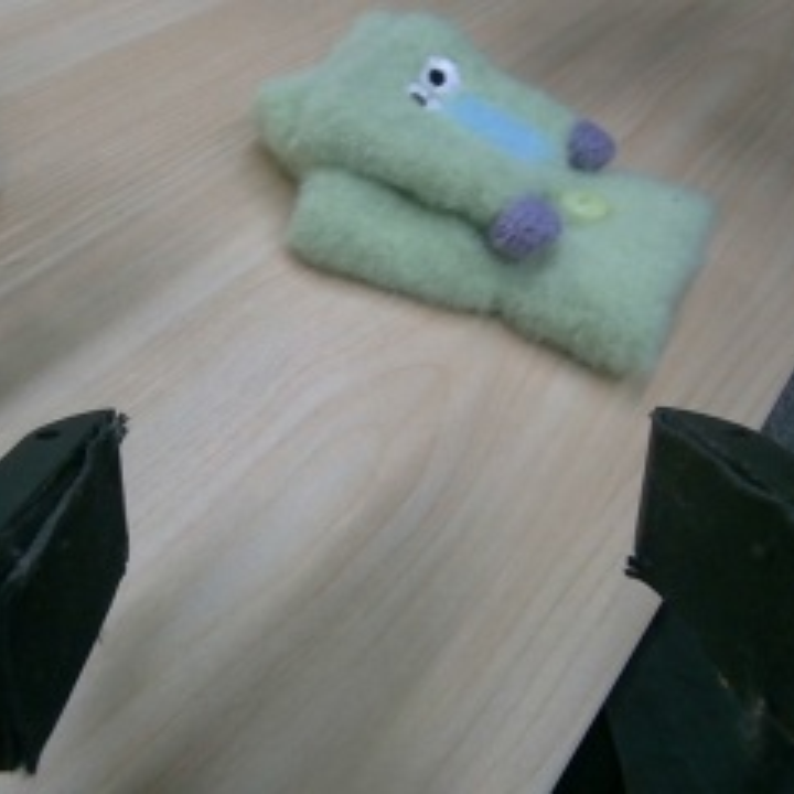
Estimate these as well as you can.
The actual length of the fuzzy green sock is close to four inches.
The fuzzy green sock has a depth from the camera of six inches.
